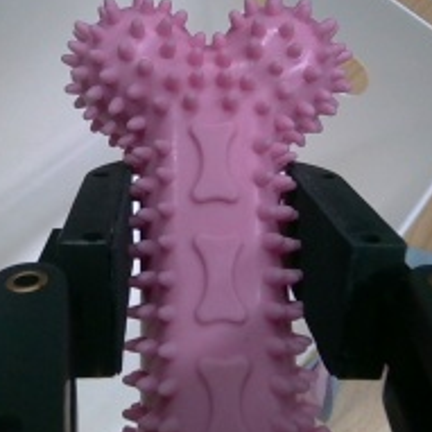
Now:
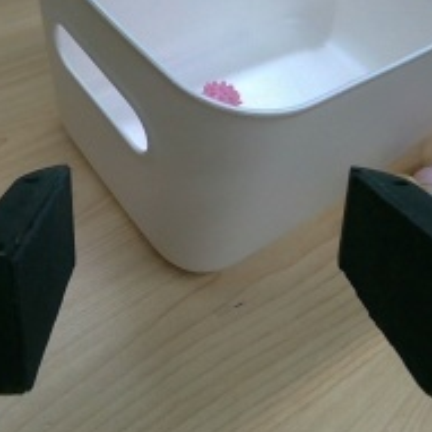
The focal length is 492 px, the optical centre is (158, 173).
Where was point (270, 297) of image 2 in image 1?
out of view
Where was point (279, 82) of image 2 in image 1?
hidden
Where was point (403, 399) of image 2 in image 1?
out of view
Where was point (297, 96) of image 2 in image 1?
hidden
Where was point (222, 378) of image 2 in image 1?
out of view
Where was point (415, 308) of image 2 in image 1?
on the gripper
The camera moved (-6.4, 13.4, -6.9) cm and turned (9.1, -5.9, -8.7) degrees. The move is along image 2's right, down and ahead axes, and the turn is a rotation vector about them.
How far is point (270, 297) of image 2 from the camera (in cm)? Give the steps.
In image 1: out of view, so can't triangulate
Depth by eye ≈ 28.2 cm
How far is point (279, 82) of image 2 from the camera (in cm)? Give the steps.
In image 1: hidden, so can't triangulate
Depth by eye ≈ 38.4 cm
